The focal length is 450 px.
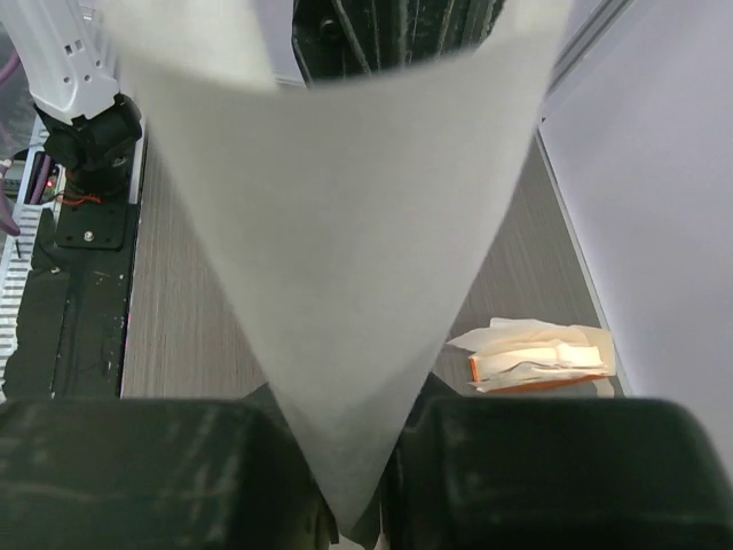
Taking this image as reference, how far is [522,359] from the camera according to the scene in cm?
55.5

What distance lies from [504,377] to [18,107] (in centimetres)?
71.2

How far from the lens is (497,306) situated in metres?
0.69

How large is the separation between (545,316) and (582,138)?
360 millimetres

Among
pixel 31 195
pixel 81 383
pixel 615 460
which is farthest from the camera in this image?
pixel 31 195

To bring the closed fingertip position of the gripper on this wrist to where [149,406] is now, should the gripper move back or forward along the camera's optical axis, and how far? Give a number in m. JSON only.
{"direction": "back", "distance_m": 0.115}

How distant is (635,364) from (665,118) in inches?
15.18

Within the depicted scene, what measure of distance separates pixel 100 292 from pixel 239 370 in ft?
0.60

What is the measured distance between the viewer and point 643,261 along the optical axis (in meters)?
0.70

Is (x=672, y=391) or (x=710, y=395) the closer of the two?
(x=710, y=395)

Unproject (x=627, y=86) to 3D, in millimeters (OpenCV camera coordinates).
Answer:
(432, -314, 741)

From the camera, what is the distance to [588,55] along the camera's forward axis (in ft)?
2.68

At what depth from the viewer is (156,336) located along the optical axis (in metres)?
0.51

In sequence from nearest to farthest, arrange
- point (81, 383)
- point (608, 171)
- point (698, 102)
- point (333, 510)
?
point (333, 510), point (81, 383), point (698, 102), point (608, 171)

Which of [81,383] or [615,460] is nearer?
[615,460]

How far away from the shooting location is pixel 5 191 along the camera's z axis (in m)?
0.53

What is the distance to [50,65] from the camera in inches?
15.40

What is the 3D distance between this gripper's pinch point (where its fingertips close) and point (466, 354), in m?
0.51

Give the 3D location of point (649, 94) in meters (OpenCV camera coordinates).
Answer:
(0.447, -0.285, 0.704)

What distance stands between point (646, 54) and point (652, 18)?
0.174ft

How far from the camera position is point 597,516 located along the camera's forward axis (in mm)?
30

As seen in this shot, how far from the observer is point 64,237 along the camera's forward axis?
51.9 centimetres

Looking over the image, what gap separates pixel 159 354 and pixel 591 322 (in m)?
0.65

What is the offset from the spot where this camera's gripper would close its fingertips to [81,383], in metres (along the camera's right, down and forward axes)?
(-0.299, 0.096, 0.318)

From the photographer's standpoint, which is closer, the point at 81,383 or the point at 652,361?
the point at 81,383

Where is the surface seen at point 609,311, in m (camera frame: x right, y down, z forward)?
(0.411, 0.062, 0.758)

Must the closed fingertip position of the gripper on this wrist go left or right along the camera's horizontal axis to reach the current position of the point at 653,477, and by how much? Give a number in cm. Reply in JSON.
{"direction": "right", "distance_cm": 2.3}
